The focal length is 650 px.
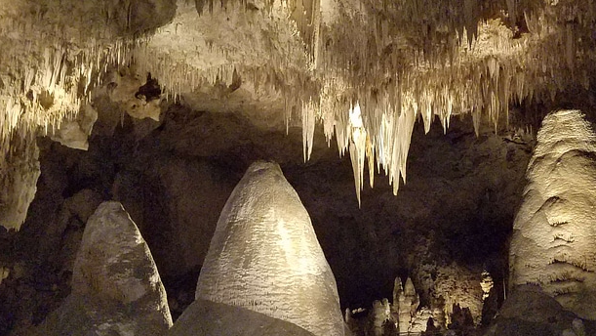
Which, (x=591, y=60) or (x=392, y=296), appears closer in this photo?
(x=591, y=60)

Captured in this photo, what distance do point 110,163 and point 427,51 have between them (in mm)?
10668

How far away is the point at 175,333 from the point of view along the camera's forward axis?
261 inches

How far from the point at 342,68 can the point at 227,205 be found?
585 cm

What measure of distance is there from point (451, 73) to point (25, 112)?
8.19 metres

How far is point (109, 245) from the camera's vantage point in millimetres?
8089

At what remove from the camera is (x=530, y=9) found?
426 inches

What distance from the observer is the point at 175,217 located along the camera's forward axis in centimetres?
1980

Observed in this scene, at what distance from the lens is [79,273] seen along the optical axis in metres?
8.15

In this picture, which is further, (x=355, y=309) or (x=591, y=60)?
(x=355, y=309)

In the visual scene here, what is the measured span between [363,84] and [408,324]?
801cm

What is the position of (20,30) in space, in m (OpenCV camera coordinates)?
(-4.14, -2.06, 9.99)

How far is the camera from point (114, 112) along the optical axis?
1609cm

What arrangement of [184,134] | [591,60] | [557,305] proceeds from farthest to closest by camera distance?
[184,134] > [591,60] > [557,305]

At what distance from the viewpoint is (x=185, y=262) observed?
65.0ft

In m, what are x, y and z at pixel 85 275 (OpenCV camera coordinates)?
(-2.59, 1.32, 8.08)

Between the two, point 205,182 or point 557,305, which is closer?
point 557,305

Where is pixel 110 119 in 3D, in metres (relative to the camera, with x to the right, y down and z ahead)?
(-4.69, -1.21, 16.61)

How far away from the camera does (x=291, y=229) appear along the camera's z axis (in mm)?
6918

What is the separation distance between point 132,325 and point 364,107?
23.5 feet

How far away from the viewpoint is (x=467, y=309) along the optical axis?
753 inches

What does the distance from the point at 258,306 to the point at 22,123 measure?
8.10 m

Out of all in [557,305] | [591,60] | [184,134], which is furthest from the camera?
[184,134]
